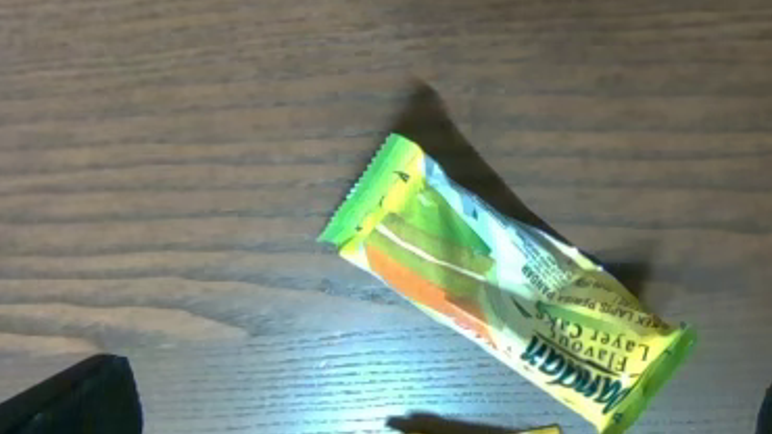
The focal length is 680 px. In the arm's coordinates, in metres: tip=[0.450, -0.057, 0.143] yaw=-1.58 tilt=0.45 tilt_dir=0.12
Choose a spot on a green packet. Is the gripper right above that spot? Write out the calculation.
Green packet: at (491, 276)
Where the gripper would land: (464, 256)
Gap right in the image ≈ 0.009 m
Gap up in the image ≈ -0.007 m
Image right, in the arm's axes = (cos(yaw), sin(yaw)) = (cos(-1.58), sin(-1.58)) = (-0.009, -1.000)
Image up, in the arm's axes = (-sin(yaw), cos(yaw)) = (1.000, -0.009)
Move = gap right × image right + gap up × image up = 0.009 × (-0.009, -1.000) + (-0.007) × (1.000, -0.009) = (-0.007, -0.009) m
Goal = tip + move = (0.450, -0.057) + (-0.007, -0.009) = (0.443, -0.066) m
Distance to move = √((-0.007)² + (-0.009)²) = 0.011 m
Lined up (within 0.02 m)? 0.011 < 0.02, so yes
